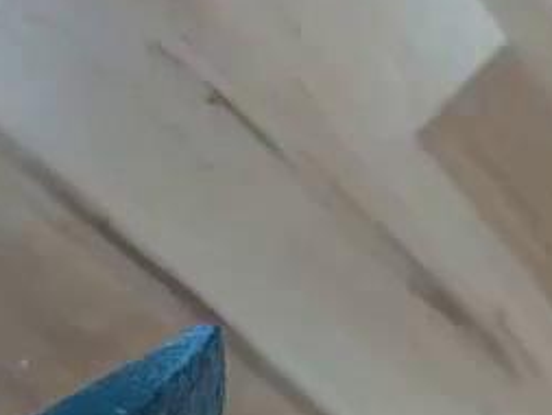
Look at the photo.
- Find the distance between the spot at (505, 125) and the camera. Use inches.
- I'd say 6.3 inches.
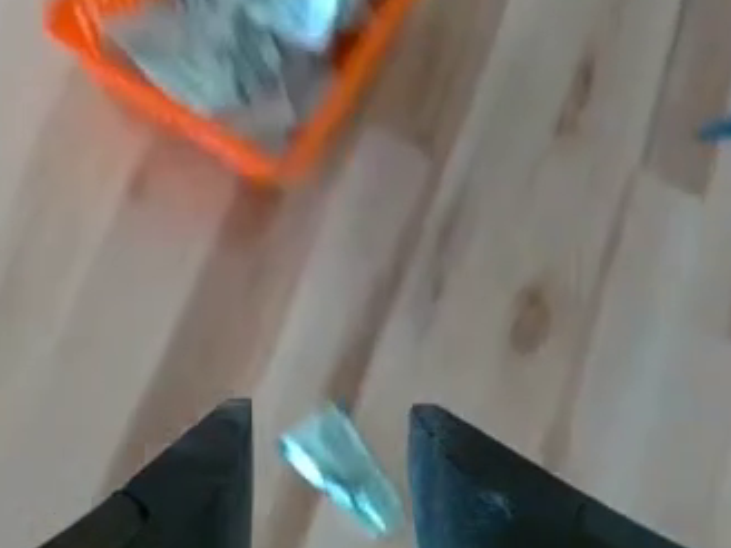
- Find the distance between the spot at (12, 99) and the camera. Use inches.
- I'd say 12.1 inches.
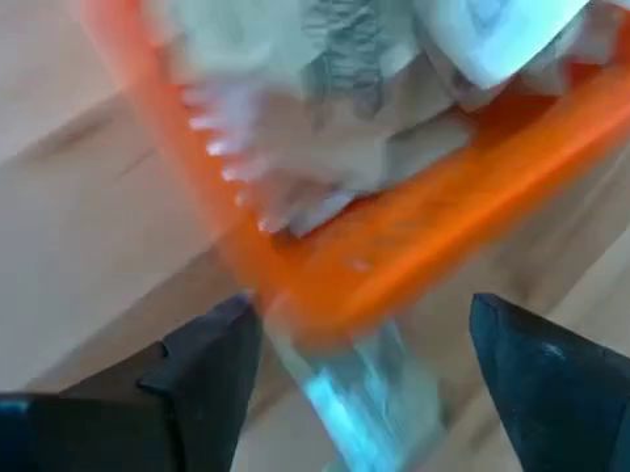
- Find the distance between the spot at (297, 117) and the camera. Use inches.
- I'd say 4.0 inches.
